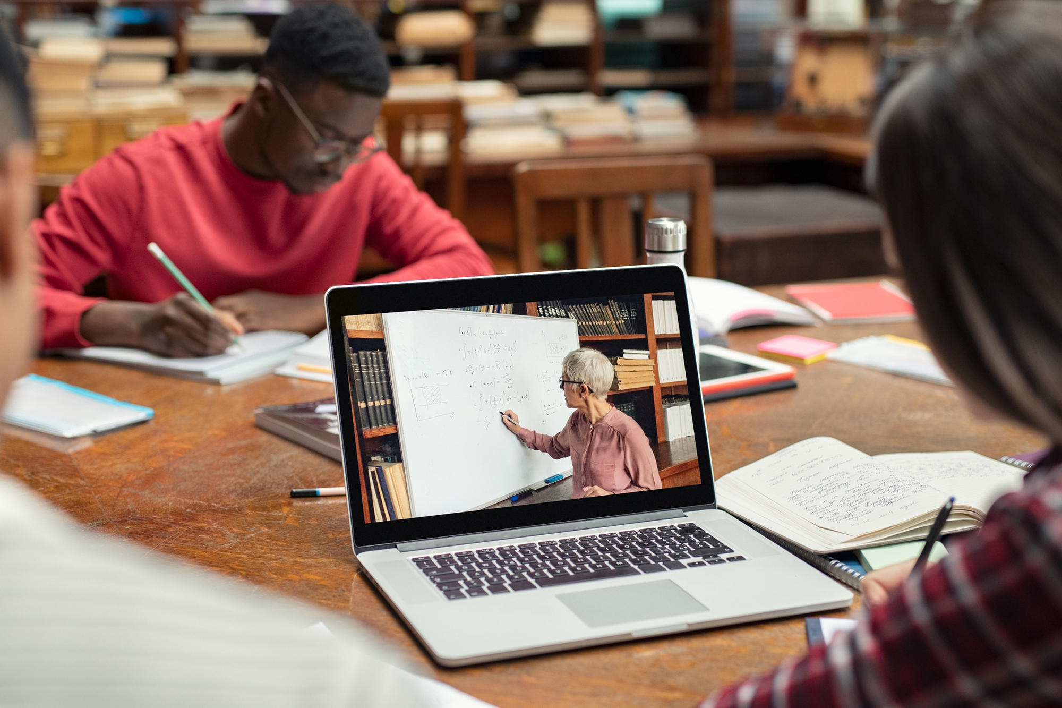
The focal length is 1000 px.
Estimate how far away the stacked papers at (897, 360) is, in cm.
148.0
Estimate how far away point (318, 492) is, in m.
1.017
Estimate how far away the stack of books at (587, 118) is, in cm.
383.2
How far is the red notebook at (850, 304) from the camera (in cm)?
177.2
